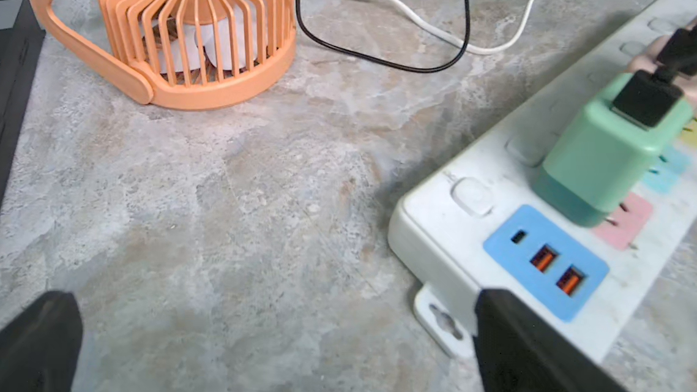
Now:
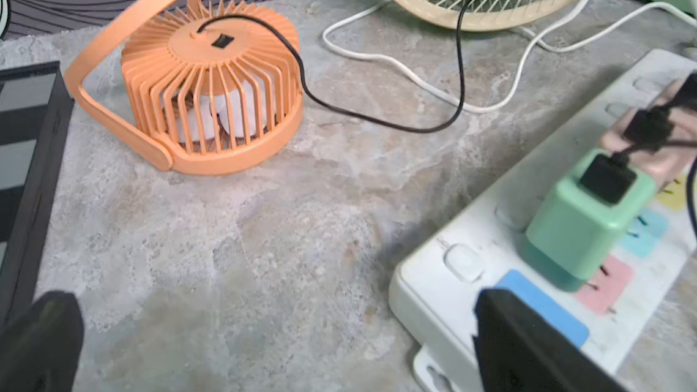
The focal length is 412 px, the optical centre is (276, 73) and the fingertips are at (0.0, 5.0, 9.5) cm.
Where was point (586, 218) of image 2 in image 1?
[619, 142]
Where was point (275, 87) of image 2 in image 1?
[267, 16]
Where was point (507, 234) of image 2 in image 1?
[520, 169]
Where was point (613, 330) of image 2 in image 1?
[634, 266]
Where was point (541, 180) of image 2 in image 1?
[555, 116]
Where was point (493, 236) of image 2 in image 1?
[504, 170]
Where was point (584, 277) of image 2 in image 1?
[606, 209]
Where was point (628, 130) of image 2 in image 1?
[662, 53]
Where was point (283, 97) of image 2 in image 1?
[276, 28]
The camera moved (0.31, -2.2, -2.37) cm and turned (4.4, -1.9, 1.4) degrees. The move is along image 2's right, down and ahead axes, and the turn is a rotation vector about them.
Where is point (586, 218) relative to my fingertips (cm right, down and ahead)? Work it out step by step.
Match in image 1: (619, 142)
Lens distortion: small
Without the rotation = (619, 142) rotated by (-4.4, 1.9, -1.4) degrees = (651, 169)
Parallax in x = 651 − 586 = 65 px
Pixels from centre = 651 − 276 = 375 px
Depth = (focal length × move right − pixels from centre × move ahead) / parallax = (412 × 0.31 − 375 × (-2.37)) / 65 = (127.72 − (-888.75)) / 65 = 1016.47 / 65 = 15.6 cm
Right of the camera ≈ 11.8 cm
Down from the camera ≈ 5.2 cm
Offset = (right, down, depth) − fingertips = (11.8, 5.2, 15.6) − (0.0, 5.0, 9.5) = (11.8, 0.2, 6.1) cm
Would the fingertips close on that exact spot? no
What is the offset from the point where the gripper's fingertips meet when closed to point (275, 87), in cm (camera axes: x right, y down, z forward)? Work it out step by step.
Match in image 1: (267, 16)
Lens distortion: small, but non-square pixels can throw off triangulation
Depth by eye ≈ 26.8 cm
Right of the camera = (x − centre x) × depth / focal length = (275 − 276) × 26.8 / 412 = -0.1 cm
Down from the camera = (y − centre y) × depth / focal length = (87 − 73) × 26.8 / 412 = 0.9 cm
Offset = (right, down, depth) − fingertips = (-0.1, 0.9, 26.8) − (0.0, 5.0, 9.5) = (-0.1, -4.1, 17.3) cm
Would the fingertips close on that exact spot? no
